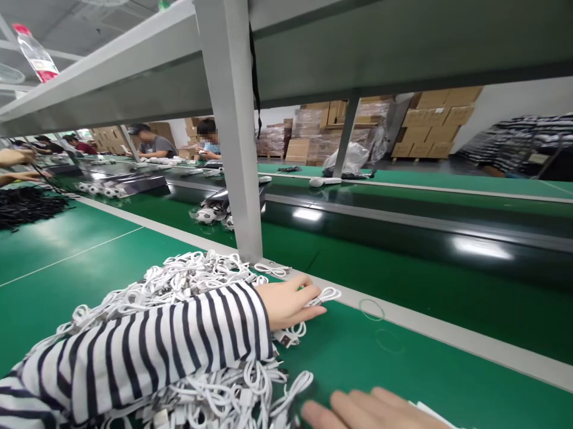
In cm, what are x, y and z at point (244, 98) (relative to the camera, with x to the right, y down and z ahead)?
(-5.0, -18.5, 22.0)

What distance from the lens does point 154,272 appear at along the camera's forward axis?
289 mm

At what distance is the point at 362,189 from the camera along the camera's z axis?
1.09m

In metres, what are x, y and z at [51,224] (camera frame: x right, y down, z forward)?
(-0.921, 0.052, 0.596)

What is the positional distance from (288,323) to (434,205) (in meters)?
0.85

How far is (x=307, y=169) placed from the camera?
1334 mm

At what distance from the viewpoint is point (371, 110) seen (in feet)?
14.70

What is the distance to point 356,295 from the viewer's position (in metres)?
0.35

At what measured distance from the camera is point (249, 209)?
1.001 feet

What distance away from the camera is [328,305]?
1.074ft

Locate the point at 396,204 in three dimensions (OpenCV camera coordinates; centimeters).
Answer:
(47.0, -6.1, 91.7)

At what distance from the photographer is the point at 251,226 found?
1.087 ft

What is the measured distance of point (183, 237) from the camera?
1.596 feet

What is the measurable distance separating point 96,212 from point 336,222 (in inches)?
44.99
